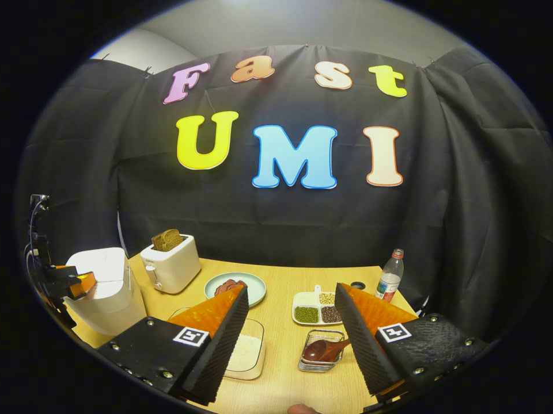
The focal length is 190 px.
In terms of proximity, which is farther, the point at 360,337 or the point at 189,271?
the point at 189,271

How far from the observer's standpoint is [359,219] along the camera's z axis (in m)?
0.71

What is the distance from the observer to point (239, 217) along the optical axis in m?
0.78

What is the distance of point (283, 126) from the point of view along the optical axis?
0.72 m

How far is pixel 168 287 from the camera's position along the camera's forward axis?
18.77 inches

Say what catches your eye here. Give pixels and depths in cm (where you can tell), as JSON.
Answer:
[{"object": "wooden table", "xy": [287, 368]}, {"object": "closed white rice cooker", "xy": [103, 294]}, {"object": "toaster", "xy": [170, 263], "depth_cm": 47.7}, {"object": "bottle", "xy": [389, 276], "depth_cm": 38.1}, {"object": "chopstick holder", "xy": [315, 367]}]

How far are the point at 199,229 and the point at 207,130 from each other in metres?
0.53

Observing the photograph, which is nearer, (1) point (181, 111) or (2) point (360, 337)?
(2) point (360, 337)

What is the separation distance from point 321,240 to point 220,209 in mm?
461

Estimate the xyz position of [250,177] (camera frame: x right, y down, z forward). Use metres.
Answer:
(-0.107, -0.137, 0.758)

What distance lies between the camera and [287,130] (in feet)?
2.36

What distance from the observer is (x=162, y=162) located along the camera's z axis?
0.77 metres

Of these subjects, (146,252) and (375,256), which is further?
(375,256)

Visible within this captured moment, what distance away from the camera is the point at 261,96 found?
0.71 meters

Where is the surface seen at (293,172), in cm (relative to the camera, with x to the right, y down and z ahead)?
(6.8, -15.7, 73.3)

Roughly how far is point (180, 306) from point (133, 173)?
32.06 inches

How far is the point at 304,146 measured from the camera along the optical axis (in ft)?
2.35

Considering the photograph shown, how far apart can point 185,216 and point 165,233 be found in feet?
0.99
